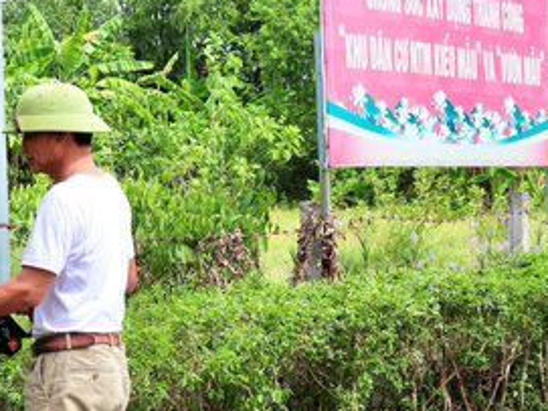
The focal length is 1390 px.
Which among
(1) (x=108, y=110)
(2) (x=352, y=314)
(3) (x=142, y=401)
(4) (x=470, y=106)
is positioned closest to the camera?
(3) (x=142, y=401)

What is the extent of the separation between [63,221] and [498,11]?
718 centimetres

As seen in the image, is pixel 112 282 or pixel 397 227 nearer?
pixel 112 282

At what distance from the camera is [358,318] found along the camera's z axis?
7301 mm

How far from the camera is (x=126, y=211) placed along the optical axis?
4879mm

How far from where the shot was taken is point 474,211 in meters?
16.3

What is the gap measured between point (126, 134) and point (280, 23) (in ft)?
58.7

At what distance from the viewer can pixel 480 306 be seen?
839 cm

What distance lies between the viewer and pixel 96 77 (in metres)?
18.8

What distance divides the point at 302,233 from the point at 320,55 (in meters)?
1.31

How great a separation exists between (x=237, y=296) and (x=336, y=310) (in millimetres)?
522

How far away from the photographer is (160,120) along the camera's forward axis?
732 inches

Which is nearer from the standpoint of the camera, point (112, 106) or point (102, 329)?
point (102, 329)

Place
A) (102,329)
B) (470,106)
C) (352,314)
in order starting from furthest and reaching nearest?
(470,106) > (352,314) > (102,329)

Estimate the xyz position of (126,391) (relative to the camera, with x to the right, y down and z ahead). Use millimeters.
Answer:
(-516, 650, 4829)

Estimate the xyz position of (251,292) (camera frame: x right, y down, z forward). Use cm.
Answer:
(-12, 46, 734)

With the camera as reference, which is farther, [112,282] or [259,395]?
[259,395]

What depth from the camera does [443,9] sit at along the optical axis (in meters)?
10.5

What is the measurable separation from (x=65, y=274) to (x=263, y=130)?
12.8 m

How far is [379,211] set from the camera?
1739 centimetres

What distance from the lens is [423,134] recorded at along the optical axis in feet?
33.6

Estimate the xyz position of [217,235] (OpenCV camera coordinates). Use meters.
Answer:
(-0.38, 0.21, 9.41)

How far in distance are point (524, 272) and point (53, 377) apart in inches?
204
